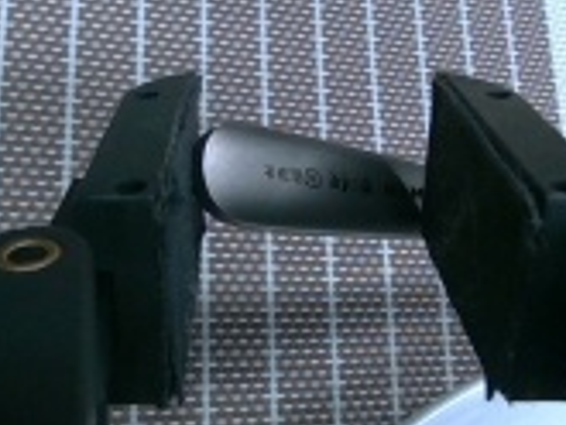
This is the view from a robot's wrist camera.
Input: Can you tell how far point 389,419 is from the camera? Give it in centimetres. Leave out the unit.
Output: 14.8
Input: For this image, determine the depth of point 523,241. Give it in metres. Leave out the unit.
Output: 0.083
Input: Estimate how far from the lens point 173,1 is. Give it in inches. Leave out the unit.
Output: 5.9
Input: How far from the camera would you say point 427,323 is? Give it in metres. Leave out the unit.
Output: 0.155
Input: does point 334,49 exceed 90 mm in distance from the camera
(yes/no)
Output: Yes.
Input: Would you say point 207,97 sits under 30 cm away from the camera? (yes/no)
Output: Yes.
